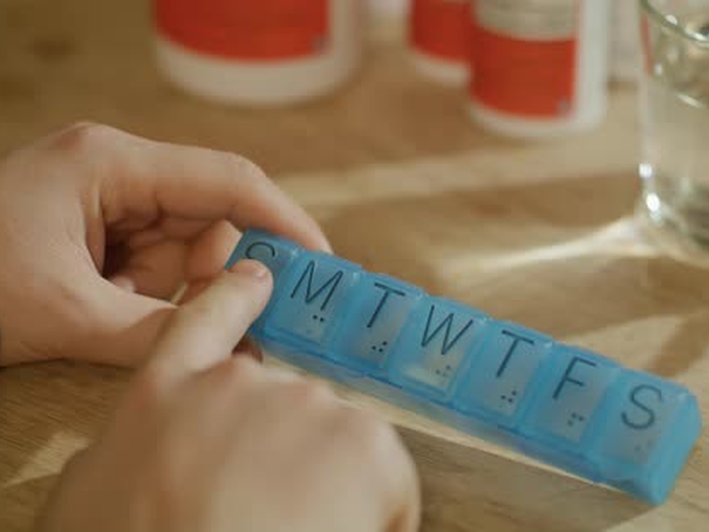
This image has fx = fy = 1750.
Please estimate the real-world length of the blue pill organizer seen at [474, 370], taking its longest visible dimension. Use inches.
about 6 in
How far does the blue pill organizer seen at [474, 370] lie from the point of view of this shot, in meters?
about 0.52 m
